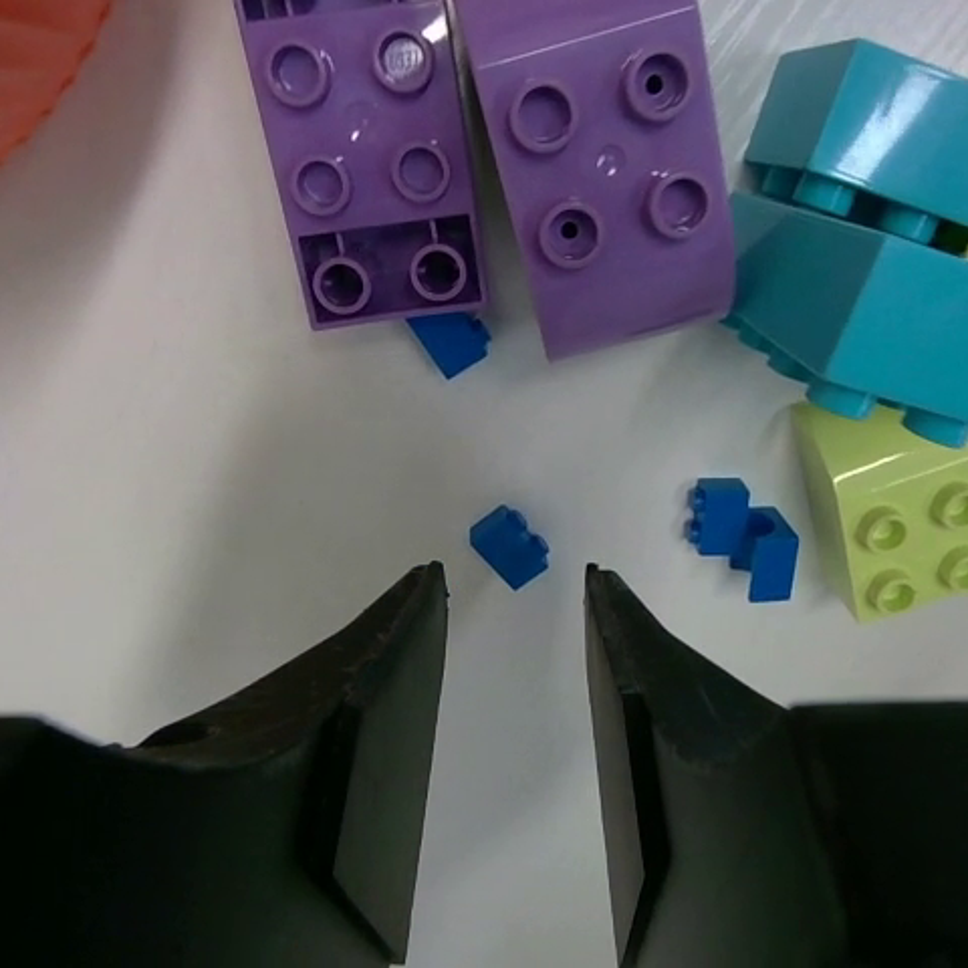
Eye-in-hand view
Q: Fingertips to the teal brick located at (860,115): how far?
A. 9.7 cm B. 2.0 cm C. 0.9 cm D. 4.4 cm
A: A
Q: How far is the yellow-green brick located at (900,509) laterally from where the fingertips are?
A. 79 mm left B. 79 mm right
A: B
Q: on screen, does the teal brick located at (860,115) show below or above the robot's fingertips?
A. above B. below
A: A
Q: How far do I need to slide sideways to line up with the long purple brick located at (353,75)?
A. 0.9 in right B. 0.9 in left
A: B
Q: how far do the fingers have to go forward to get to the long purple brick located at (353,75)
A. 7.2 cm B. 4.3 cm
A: B
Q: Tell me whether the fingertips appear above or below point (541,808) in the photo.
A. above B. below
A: A
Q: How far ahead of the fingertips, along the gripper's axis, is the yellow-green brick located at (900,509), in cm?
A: 1.7 cm
